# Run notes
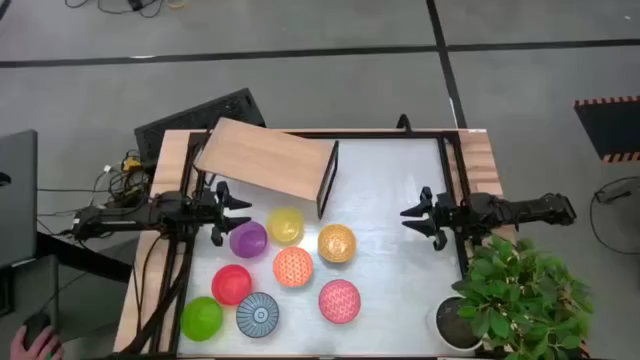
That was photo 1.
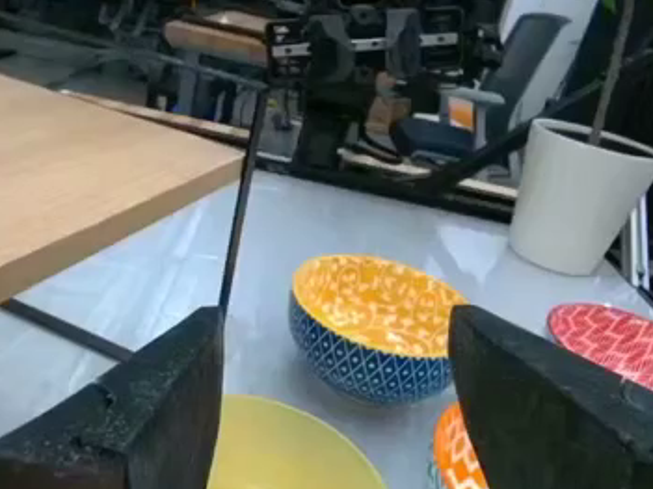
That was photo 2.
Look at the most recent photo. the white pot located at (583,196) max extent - 0.167 m.
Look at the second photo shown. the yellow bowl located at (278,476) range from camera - 0.292 m.
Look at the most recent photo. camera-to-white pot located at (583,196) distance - 0.630 m.
